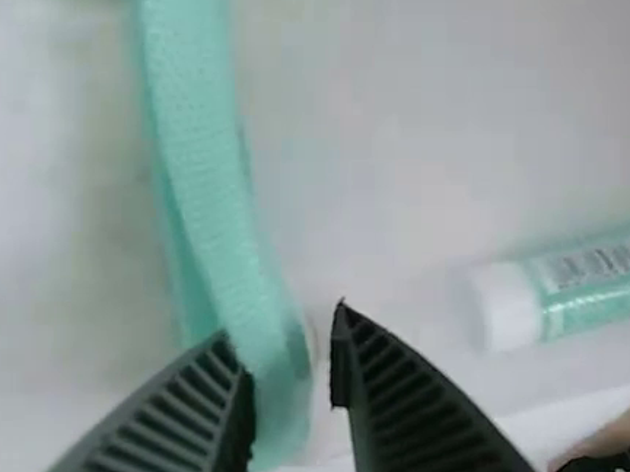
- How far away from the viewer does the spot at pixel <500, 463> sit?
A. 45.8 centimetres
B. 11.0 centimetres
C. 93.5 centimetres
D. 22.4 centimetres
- B
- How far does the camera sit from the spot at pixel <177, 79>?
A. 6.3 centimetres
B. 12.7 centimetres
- B
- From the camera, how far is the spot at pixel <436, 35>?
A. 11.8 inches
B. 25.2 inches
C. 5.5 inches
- C
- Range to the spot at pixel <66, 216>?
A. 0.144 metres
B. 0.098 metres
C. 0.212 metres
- A
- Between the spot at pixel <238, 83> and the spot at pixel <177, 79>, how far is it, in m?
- 0.014 metres.
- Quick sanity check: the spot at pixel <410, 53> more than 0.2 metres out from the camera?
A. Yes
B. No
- B
